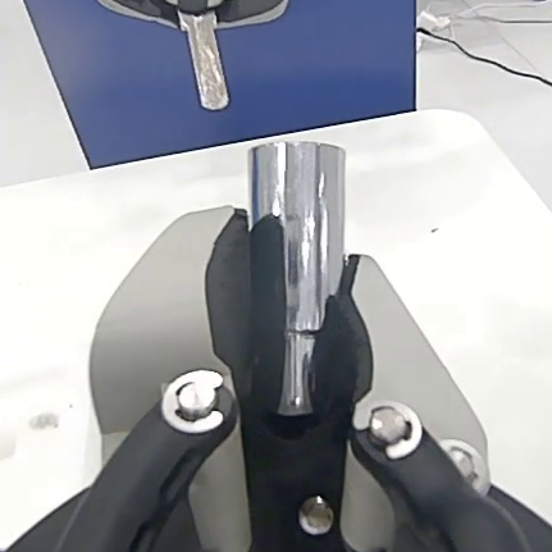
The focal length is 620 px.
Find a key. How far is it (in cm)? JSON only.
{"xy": [210, 65], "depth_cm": 17.4}
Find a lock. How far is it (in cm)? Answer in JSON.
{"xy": [297, 201], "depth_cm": 12.1}
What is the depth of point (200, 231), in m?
0.12
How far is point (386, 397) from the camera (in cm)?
9.6
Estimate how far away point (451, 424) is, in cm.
9.4
